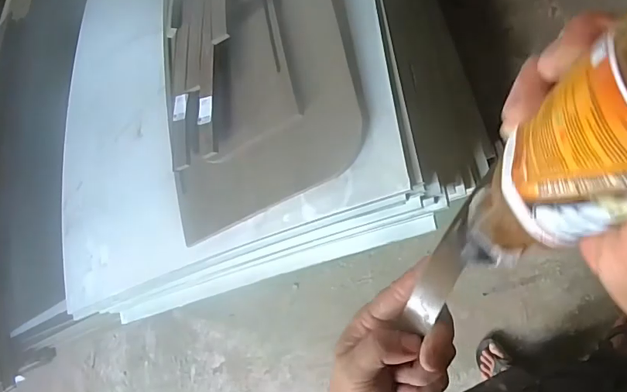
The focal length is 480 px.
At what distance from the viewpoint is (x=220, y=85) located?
41.47 inches

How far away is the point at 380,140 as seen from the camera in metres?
0.92

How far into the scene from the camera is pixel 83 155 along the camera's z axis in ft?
5.16

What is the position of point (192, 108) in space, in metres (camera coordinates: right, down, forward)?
(-0.291, -0.204, 1.074)

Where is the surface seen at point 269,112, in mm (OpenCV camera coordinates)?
(-101, -178, 1014)

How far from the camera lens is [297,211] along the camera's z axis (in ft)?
3.20

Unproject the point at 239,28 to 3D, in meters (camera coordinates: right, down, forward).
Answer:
(-0.196, -0.389, 1.074)

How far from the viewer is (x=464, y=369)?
1338 millimetres

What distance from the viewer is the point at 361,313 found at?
31.9 cm

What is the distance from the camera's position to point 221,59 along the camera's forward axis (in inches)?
42.09

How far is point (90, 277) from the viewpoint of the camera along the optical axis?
1379mm

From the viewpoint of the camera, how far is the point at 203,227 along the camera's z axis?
1075mm
